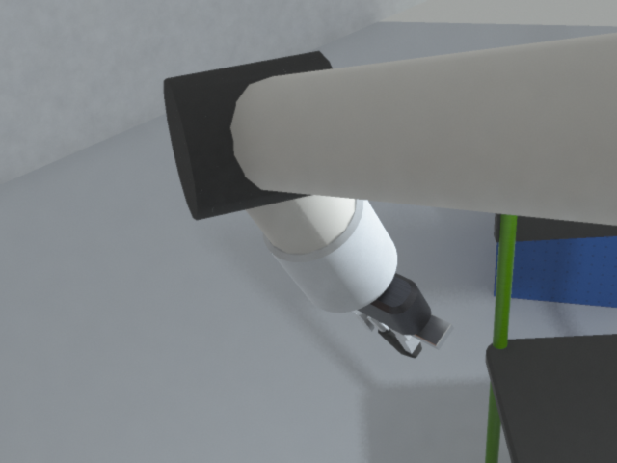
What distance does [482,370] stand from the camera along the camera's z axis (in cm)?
228.5

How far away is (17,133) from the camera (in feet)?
10.815

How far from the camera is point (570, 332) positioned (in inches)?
94.16

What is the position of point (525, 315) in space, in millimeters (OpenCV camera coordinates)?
(613, 238, 2463)

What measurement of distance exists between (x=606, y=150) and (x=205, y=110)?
0.728 ft

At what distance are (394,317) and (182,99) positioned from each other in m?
0.194

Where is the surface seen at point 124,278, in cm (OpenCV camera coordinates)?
(-57.7, 14.7, 274.6)

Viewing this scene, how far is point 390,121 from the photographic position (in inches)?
11.81

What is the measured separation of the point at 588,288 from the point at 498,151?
2.318 m

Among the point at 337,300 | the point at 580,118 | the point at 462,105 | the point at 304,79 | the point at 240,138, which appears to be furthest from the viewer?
the point at 337,300

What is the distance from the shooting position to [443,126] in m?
0.276

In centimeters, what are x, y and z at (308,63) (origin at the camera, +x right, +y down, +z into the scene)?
(0.0, -8.2, 42.7)

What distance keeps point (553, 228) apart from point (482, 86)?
132.1 centimetres

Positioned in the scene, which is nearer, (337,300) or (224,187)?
(224,187)

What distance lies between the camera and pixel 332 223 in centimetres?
46.9

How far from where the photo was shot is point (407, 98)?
296mm

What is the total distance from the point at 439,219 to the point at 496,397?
4.581 feet

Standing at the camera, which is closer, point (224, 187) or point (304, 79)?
point (304, 79)

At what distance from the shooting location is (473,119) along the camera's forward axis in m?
0.264

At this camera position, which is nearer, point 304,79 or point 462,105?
point 462,105

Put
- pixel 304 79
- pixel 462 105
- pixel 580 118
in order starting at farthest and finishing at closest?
1. pixel 304 79
2. pixel 462 105
3. pixel 580 118

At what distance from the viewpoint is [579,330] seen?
2.396 m

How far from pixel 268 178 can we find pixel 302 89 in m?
0.049
